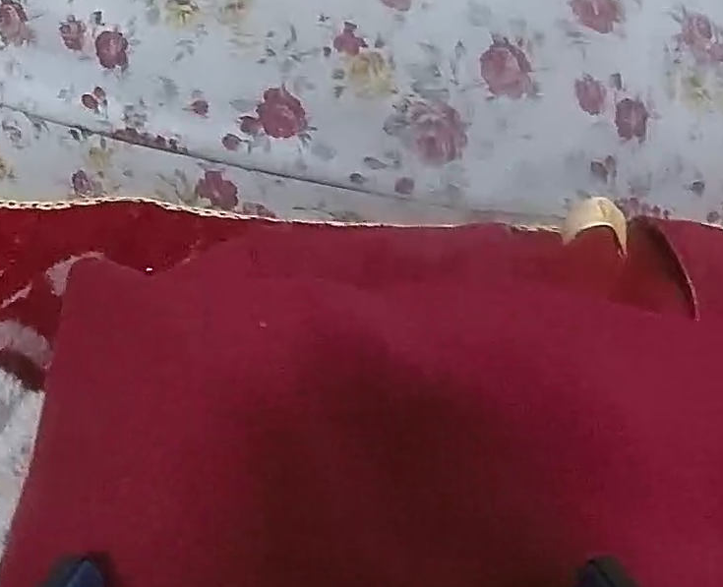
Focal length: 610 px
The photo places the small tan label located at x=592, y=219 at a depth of 24.4 cm.
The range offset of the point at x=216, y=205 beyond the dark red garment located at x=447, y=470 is 17.7 cm.
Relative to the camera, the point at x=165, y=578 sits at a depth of 11.1 cm.
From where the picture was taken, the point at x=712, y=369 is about 16.8 cm away.
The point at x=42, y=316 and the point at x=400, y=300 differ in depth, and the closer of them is the point at x=400, y=300.
